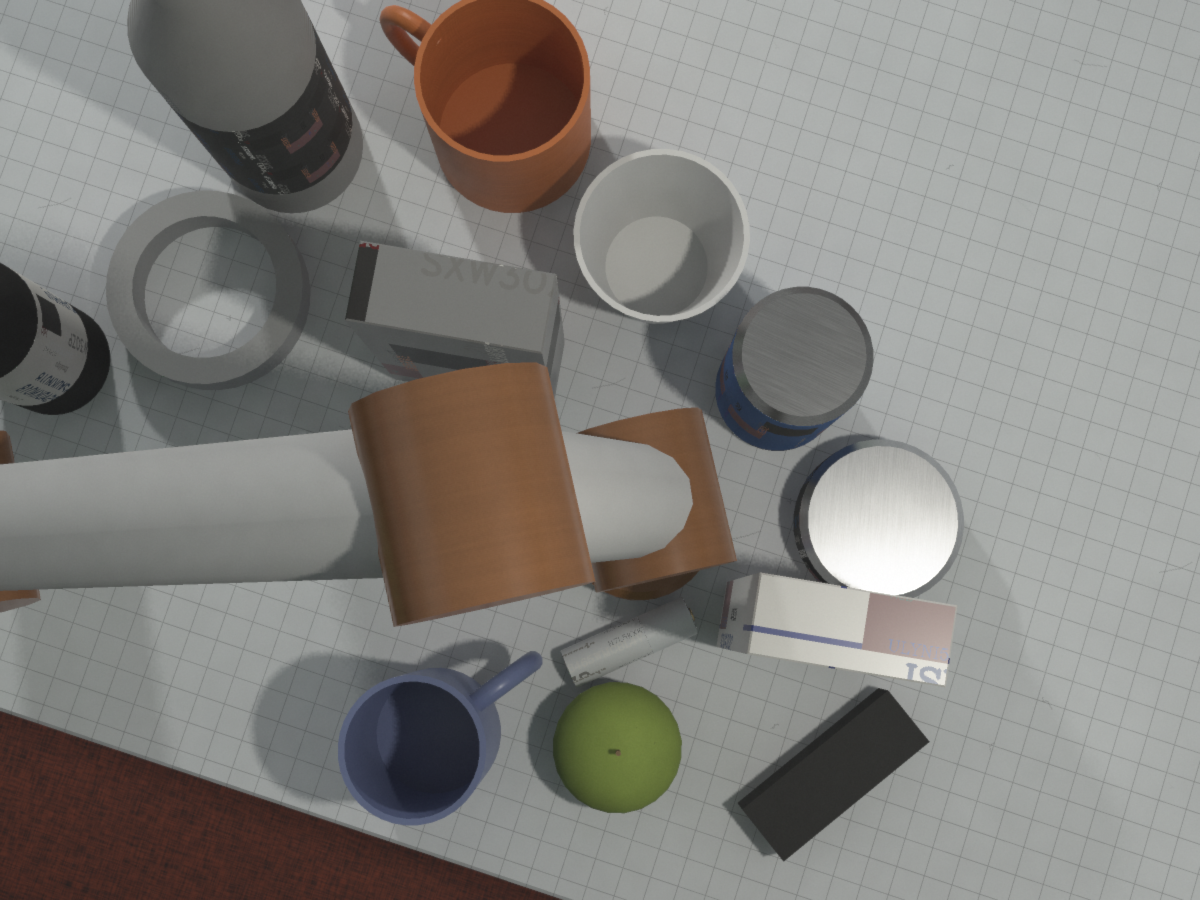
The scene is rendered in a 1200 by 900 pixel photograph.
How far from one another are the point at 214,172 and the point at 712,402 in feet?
0.982

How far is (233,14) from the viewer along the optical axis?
671 mm

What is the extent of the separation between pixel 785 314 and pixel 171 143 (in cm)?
36.3

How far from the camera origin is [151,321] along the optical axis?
2.908ft

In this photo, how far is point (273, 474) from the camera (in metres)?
0.495

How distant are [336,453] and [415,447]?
0.136ft

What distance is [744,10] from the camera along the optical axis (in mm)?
905

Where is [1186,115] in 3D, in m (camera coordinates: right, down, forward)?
(0.322, -0.183, 0.899)

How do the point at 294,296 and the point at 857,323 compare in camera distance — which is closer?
the point at 857,323

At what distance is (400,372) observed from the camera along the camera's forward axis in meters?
0.849

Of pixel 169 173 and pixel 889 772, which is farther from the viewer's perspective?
pixel 169 173

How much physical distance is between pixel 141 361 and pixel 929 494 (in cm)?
41.6

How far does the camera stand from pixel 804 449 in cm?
88.0

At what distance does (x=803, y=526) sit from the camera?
0.842 metres

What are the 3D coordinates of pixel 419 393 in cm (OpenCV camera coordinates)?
(-5.0, -1.6, 45.2)

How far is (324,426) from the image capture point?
0.881m

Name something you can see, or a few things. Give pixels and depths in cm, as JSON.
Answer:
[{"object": "can", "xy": [793, 368], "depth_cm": 76.1}, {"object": "mug", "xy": [500, 97], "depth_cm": 89.5}]
